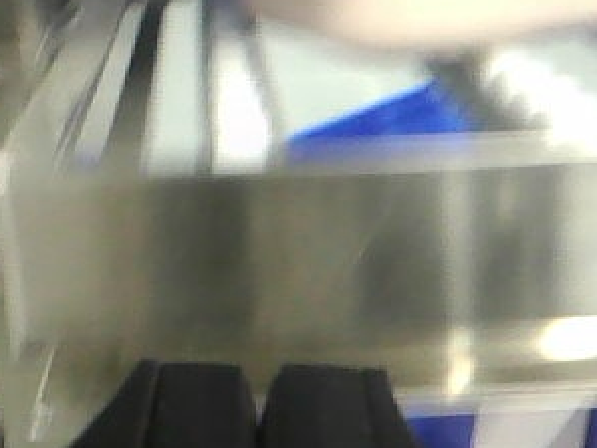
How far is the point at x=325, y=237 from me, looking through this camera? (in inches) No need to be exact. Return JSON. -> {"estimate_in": 13}
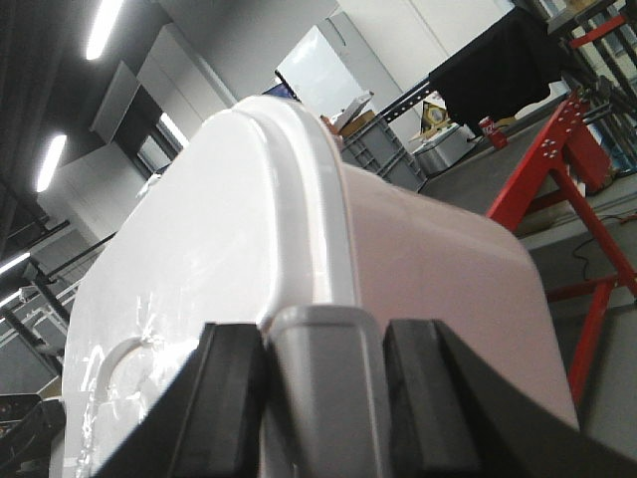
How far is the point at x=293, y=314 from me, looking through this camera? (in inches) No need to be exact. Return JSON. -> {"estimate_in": 4}
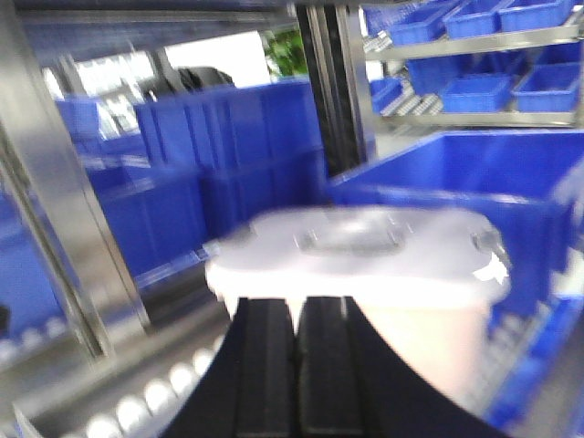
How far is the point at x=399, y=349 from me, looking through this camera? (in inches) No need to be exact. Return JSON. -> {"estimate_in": 18}
